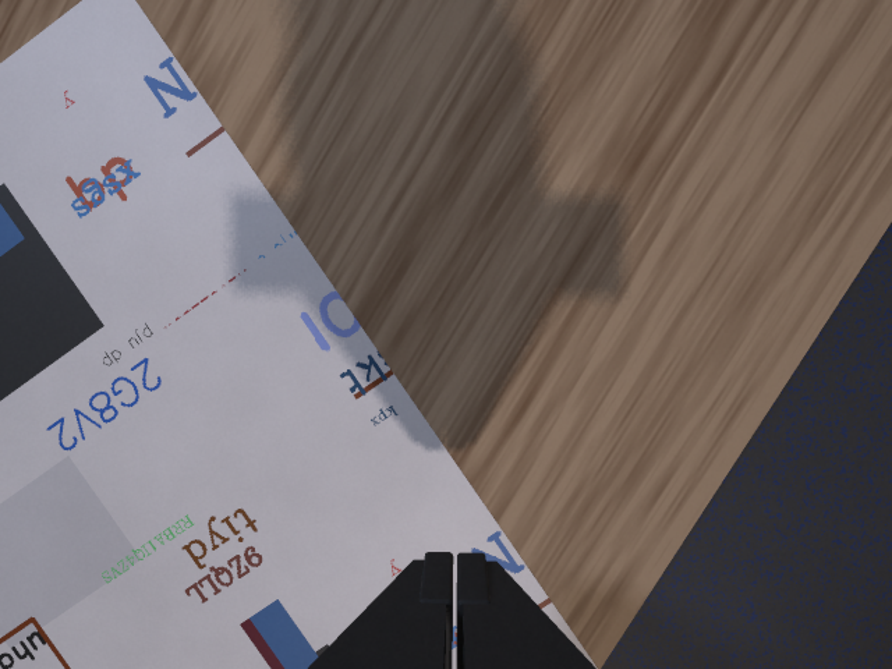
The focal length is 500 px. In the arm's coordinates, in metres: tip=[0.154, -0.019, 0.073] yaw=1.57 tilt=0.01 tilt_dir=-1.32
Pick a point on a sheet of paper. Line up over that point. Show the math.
Sheet of paper: pixel (187, 389)
Where the gripper would land: (457, 507)
Offset right in the image ≈ -0.080 m
Offset up in the image ≈ 0.034 m
Image right, in the arm's axes = (cos(yaw), sin(yaw)) = (cos(1.57), sin(1.57)) = (0.001, 1.000)
Image up, in the arm's axes = (-sin(yaw), cos(yaw)) = (-1.000, 0.001)
Move = offset right × image right + offset up × image up = -0.080 × (0.001, 1.000) + 0.034 × (-1.000, 0.001) = (-0.034, -0.080) m
Target = tip + move = (0.154, -0.019) + (-0.034, -0.080) = (0.120, -0.099) m
Distance to move = √((-0.034)² + (-0.080)²) = 0.087 m
Lined up before the move (within 0.02 m)? 0.087 ≥ 0.02, so no
